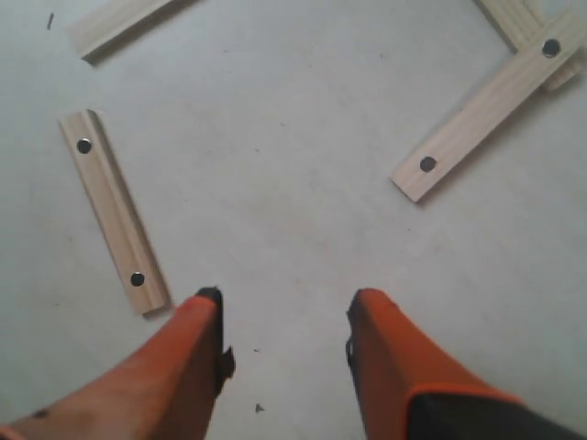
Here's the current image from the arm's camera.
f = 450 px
Quick one: depth of point <155, 135>? Round it.
24 cm or so.
In this picture, how far from the camera is point <186, 402>? Round it.
Roughly 8 cm from the viewpoint.
How far off is point <410, 356> from whoever took this picture? Round it.
It's about 8 cm away.
From this vantage point, how far off is point <247, 75>? Round it.
That's 23 cm.
Please compute the straight-line distance between point <410, 356> and point <229, 407>. Round it.
19 cm
Let me know the depth of point <204, 188>. Round it.
It's about 24 cm away.
Judging from the image, how far is point <247, 75> from point <389, 79>? Round it.
My estimate is 7 cm.
